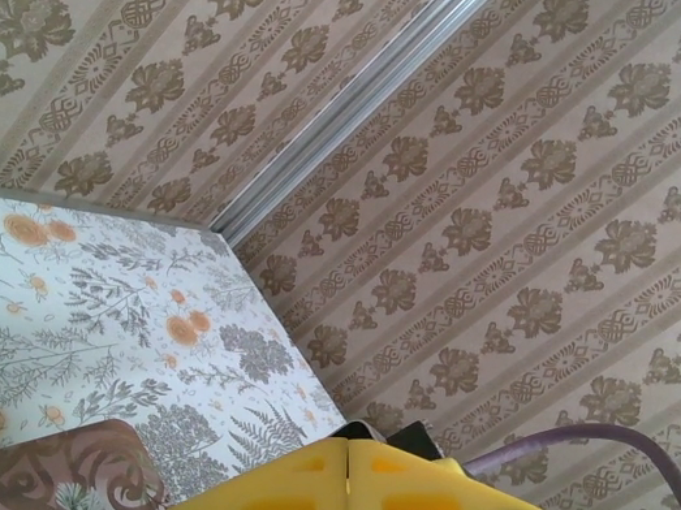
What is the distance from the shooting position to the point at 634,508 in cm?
59.6

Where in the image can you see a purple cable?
(654, 448)

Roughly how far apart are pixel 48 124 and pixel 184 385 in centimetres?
29.1

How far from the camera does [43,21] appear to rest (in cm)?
42.2

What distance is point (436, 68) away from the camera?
2.420 ft

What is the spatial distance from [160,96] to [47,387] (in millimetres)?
329

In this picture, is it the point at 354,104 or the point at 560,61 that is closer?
the point at 560,61

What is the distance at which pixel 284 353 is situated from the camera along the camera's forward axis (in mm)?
696

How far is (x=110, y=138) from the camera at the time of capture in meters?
0.564

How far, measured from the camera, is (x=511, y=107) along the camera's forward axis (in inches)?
27.26

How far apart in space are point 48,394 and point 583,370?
23.13 inches

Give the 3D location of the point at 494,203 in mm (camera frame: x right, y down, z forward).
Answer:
(208, -69, 691)

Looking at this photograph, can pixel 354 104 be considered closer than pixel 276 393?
No

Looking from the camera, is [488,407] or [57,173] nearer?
[57,173]

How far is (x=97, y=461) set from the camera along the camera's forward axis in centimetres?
27.4

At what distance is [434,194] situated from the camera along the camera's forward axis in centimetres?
72.6

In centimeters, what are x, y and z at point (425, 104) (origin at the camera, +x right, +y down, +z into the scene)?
(12.2, -21.6, 74.1)

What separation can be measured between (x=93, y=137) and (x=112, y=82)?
71mm
